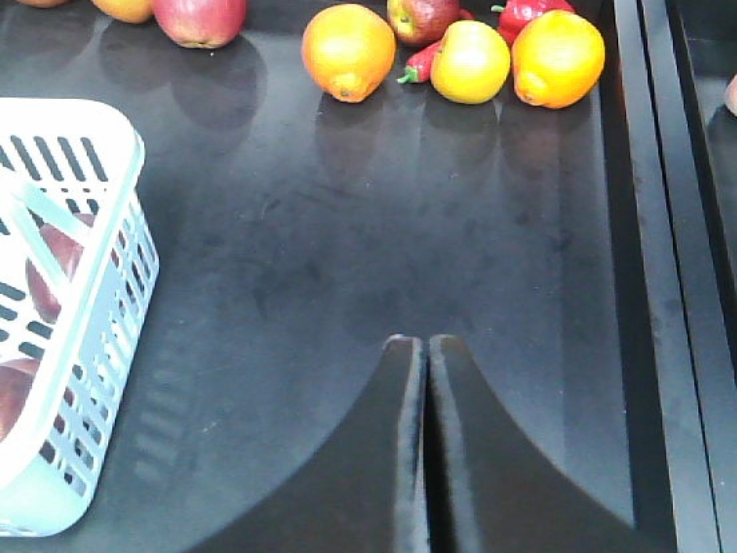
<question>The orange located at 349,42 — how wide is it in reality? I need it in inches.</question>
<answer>3.5 in</answer>
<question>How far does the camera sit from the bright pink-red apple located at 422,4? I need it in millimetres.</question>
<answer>694 mm</answer>
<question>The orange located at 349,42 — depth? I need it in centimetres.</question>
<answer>63.1 cm</answer>
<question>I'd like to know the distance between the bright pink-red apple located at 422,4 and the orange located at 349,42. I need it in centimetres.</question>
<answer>10.9 cm</answer>
